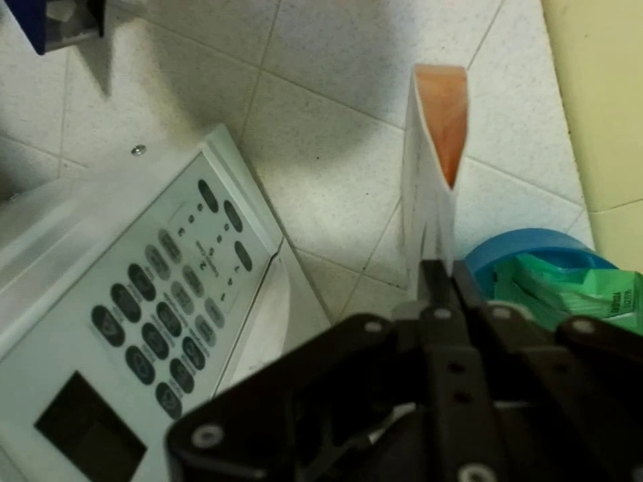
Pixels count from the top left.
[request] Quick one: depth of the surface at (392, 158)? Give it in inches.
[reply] 11.9
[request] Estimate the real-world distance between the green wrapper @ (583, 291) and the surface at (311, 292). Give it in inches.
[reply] 6.7
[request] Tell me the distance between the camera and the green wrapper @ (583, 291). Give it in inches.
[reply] 10.7
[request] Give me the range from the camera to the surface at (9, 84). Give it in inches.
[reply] 12.4
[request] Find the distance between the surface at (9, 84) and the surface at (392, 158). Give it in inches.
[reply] 9.4
